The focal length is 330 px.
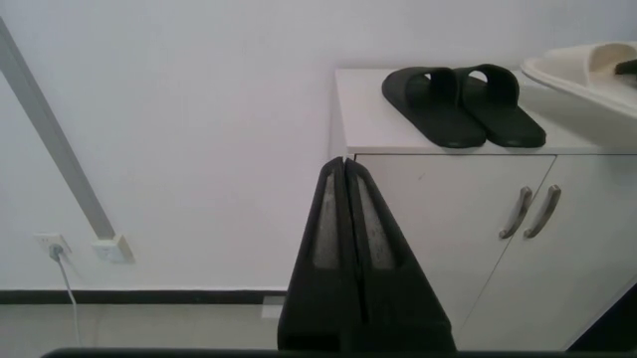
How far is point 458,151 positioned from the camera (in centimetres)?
32.2

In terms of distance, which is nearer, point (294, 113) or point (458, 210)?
point (458, 210)

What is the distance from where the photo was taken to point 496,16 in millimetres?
487

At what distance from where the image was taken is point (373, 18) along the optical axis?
0.481m

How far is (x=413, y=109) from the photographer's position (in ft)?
1.175

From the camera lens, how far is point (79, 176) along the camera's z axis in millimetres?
617

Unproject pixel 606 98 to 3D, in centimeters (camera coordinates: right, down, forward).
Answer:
(27.0, -7.7, 29.7)

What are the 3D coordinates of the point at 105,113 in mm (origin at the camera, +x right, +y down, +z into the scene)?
(-365, -117, 549)

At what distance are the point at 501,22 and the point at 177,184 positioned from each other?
63.5 cm

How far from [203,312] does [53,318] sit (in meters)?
0.388

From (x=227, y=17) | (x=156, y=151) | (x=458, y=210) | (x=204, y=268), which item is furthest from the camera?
(x=204, y=268)

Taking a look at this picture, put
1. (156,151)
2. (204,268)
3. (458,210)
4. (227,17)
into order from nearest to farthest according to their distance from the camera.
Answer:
1. (458,210)
2. (227,17)
3. (156,151)
4. (204,268)

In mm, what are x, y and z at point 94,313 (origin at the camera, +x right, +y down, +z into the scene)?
(-598, 353, 851)

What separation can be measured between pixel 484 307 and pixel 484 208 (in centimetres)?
23.5

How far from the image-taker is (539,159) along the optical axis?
13.26 inches

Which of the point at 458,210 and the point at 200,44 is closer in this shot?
the point at 458,210

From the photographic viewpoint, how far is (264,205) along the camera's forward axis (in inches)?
26.97

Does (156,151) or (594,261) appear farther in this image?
(156,151)

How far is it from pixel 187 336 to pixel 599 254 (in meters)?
0.871

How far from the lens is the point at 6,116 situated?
0.543 metres

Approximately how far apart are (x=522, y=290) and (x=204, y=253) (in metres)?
0.649

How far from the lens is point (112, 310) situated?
858mm

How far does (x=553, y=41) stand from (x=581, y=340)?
54.1cm
